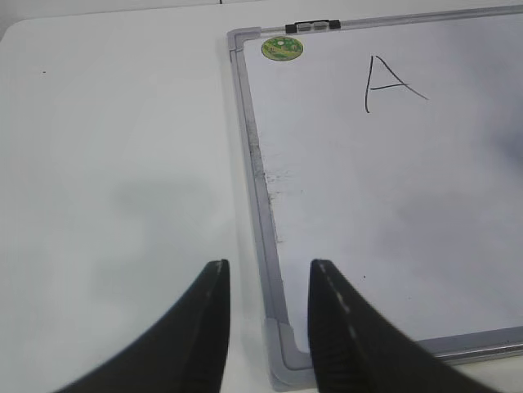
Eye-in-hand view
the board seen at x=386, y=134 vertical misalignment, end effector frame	Down: 3.0 cm
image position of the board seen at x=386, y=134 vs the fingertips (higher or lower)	Higher
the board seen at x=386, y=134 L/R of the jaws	Right
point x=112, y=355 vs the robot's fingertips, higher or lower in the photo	Lower
